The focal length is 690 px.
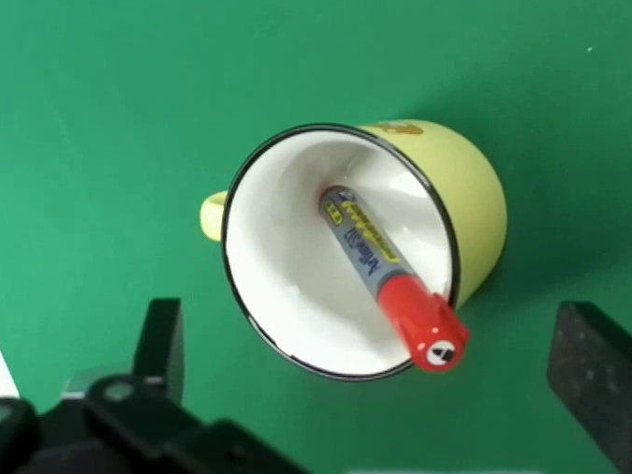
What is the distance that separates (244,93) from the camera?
35.8cm

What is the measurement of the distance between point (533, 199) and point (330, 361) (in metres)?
0.111

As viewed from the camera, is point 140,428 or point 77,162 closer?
point 140,428

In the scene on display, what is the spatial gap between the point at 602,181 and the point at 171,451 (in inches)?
9.50

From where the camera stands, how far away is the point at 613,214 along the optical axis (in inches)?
11.31

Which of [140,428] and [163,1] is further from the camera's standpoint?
[163,1]

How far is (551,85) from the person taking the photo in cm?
28.7

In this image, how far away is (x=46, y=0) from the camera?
414 millimetres

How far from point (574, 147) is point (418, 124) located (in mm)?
62

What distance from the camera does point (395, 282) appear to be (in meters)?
0.242

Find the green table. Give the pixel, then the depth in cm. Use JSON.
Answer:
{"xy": [624, 92], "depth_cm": 27.6}

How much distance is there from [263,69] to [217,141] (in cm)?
4.9

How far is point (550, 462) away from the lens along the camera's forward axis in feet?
1.062

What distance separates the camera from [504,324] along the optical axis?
1.047 ft

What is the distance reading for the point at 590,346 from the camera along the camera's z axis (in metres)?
0.149

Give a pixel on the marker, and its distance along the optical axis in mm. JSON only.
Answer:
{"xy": [369, 256], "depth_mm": 262}

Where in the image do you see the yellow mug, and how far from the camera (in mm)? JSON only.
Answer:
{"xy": [473, 194], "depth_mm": 264}

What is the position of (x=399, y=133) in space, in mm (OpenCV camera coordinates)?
(30, -38, 261)

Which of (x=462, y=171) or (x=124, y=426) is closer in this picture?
(x=124, y=426)

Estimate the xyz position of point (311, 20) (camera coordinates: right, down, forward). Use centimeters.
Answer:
(-0.3, -10.4, 33.1)
